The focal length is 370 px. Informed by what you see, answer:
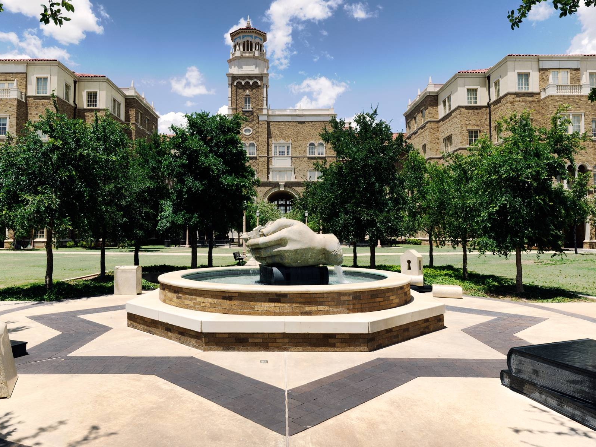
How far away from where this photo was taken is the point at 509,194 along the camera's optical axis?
558 inches

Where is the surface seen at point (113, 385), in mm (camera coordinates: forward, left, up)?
(5110, 2639, -2311)

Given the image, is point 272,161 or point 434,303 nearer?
point 434,303

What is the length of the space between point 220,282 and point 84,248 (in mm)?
40679

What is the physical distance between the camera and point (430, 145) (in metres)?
55.4

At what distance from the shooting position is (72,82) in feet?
158

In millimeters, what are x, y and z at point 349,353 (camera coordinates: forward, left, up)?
(6673, -921, -2348)

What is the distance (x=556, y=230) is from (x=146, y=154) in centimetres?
2007

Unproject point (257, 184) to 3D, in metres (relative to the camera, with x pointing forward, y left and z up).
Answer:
(23.22, 2.57, 2.50)

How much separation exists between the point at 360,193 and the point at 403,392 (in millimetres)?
14817

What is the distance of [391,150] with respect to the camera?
64.1ft

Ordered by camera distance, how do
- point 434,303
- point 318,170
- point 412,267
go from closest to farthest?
point 434,303 → point 412,267 → point 318,170

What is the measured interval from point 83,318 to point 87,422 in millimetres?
6148

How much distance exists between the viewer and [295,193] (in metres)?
58.3

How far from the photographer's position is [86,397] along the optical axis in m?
4.71

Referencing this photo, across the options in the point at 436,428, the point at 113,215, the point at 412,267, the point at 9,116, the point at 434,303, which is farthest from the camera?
the point at 9,116

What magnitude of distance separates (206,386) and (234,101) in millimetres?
59571

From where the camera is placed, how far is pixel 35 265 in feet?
77.4

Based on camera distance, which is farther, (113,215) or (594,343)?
(113,215)

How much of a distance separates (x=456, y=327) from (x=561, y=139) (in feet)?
33.4

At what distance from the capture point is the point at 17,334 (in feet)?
25.1

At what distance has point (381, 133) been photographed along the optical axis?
20.0 meters

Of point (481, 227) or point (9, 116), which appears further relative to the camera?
point (9, 116)
